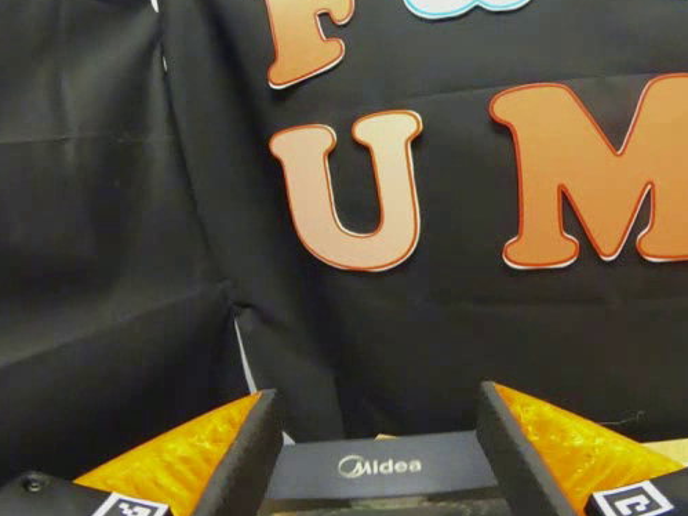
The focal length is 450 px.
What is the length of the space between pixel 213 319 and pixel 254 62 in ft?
2.19

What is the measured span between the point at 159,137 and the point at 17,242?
46.8 cm

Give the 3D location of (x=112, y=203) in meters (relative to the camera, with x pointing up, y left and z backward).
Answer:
(0.110, 0.465, -0.790)

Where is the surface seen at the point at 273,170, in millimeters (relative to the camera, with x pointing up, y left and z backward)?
(216, 156, -942)

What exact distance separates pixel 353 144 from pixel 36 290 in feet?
2.09

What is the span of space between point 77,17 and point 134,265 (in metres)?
0.66

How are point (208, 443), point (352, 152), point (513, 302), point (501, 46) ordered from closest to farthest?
point (208, 443)
point (501, 46)
point (513, 302)
point (352, 152)

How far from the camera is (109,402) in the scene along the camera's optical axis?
702 mm

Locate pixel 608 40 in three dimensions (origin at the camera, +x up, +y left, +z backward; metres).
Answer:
(0.350, -0.390, -0.486)

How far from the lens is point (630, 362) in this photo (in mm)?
592

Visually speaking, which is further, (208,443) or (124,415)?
(124,415)

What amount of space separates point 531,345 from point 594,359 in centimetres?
11.4

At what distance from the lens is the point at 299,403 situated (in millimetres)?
1074

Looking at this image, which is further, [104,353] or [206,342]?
[206,342]

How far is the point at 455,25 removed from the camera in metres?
0.61

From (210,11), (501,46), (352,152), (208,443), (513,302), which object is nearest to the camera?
(208,443)

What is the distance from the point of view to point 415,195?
722mm

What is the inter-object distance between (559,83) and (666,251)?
12.74 inches

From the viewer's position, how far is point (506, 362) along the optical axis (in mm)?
716

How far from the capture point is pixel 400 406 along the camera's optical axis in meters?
0.91

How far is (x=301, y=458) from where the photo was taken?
19.7 cm

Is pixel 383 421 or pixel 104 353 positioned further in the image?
pixel 383 421

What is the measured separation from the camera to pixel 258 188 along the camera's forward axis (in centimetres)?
97.8
